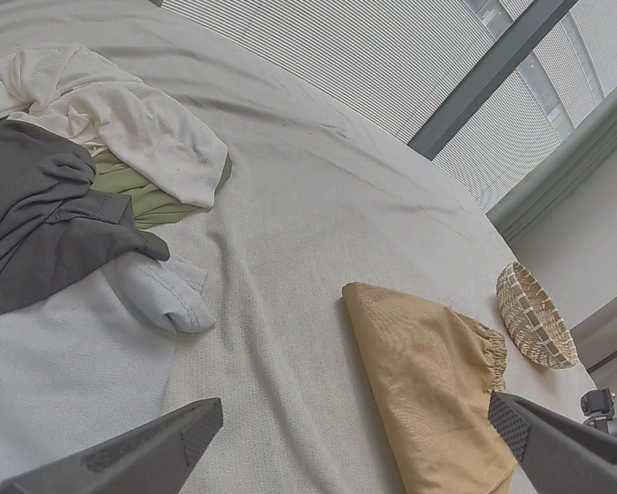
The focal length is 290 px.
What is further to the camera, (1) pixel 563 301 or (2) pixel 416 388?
(1) pixel 563 301

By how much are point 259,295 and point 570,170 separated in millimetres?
2021

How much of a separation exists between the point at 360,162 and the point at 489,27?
3.777 ft

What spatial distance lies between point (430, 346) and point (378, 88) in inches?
48.84

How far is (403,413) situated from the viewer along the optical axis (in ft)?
0.698

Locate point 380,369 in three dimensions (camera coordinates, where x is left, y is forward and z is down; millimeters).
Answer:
(-63, 239, 110)

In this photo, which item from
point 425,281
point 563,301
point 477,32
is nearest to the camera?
point 425,281

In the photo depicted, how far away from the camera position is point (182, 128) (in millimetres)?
315

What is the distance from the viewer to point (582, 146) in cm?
118.8

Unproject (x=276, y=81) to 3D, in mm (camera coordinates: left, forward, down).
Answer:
(102, 765, -476)

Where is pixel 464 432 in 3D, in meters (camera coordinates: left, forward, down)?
(-0.141, 0.211, 0.174)

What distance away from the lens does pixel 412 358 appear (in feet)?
0.813

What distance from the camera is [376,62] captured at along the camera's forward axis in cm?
109.3

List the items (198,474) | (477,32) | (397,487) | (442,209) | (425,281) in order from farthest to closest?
(477,32), (442,209), (425,281), (397,487), (198,474)

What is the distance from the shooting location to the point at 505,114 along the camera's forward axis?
1.200 metres

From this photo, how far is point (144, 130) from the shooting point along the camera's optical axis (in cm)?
27.5

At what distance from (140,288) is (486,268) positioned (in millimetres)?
781

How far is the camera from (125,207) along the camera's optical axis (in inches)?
8.78

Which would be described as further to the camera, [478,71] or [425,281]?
[478,71]

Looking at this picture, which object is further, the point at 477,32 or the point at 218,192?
the point at 477,32

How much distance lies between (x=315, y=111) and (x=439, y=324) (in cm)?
65.4

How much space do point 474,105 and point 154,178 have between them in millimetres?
1428

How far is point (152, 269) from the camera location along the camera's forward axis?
187 millimetres
